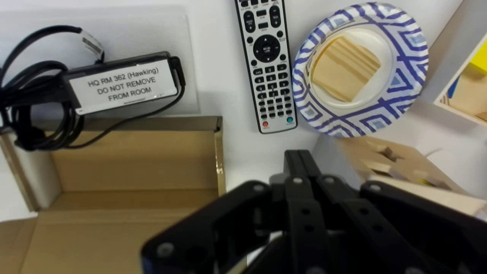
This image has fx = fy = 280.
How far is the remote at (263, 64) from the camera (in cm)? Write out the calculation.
Actual size ≈ 5.0 cm
Opposite edges: (247, 67), (289, 60)
Size in the image = √((289 − 247)² + (67 − 60)²) = 43 px
Distance from the camera = focal length × actual size ÷ size in the image = 280 × 5.0 ÷ 43 = 32.6 cm
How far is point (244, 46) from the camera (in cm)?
31.8
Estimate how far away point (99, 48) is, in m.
0.300
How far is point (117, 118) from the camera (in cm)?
35.2
